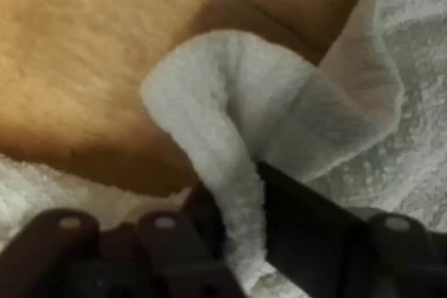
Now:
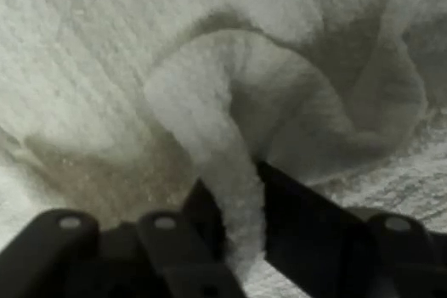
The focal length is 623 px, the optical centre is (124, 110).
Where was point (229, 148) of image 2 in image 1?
moved
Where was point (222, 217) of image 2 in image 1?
on the gripper
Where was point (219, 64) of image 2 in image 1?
moved
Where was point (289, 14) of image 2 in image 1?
out of view
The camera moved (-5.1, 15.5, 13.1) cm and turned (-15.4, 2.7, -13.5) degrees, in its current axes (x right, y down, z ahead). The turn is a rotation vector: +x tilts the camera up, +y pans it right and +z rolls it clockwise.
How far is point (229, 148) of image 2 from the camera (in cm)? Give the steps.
Same point in image 1: it moved, so can't triangulate
Depth ~ 15.6 cm
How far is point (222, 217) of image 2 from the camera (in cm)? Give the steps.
Same point in image 1: it moves with the camera, so can't triangulate
Depth ~ 14.5 cm
